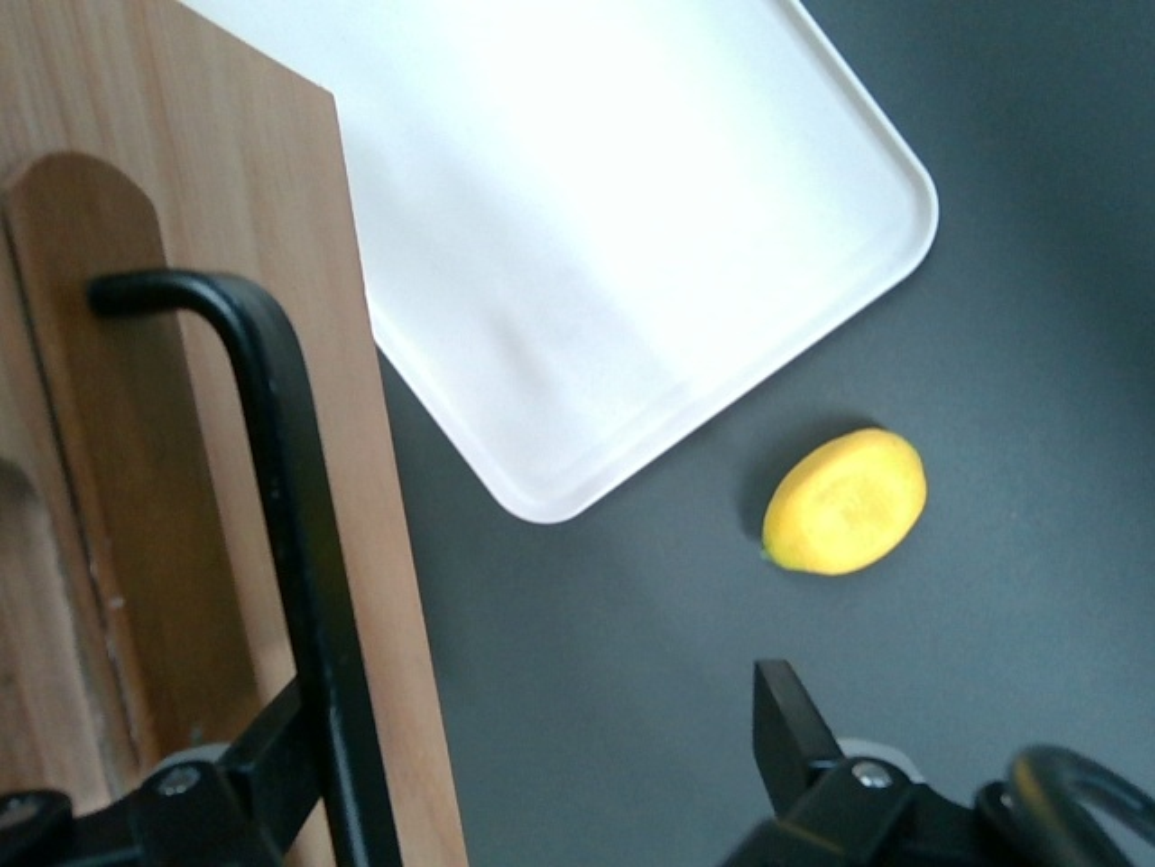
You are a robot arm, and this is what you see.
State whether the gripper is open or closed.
The gripper is open, with its two jaws spread wide apart.

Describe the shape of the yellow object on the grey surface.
It is oval, with a small pointed tip at one end.

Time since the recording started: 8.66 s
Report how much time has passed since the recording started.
8.66 s

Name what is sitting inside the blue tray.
The tray is white rather than blue, and the part in view is empty.

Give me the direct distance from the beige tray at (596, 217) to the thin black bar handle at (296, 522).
They're about 27.9 cm apart.

